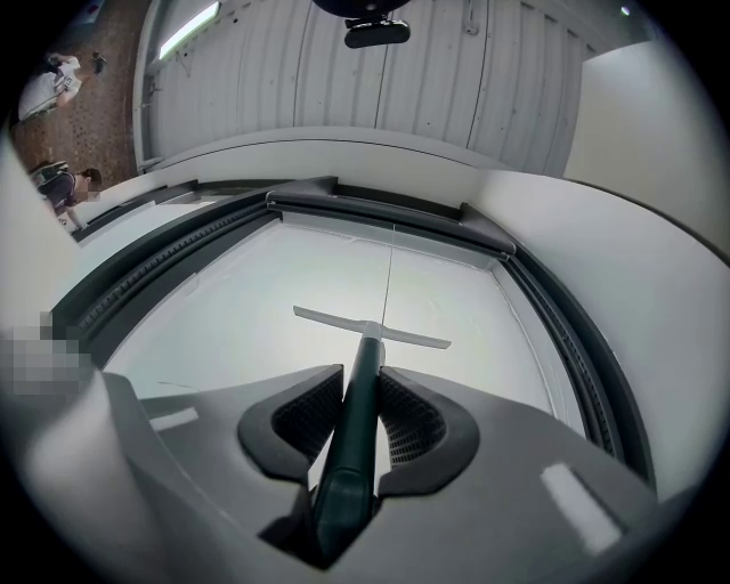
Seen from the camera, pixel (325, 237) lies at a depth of 50.4 cm.
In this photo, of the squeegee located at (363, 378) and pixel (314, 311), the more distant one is pixel (314, 311).
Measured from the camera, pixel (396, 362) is 23.0 cm away.
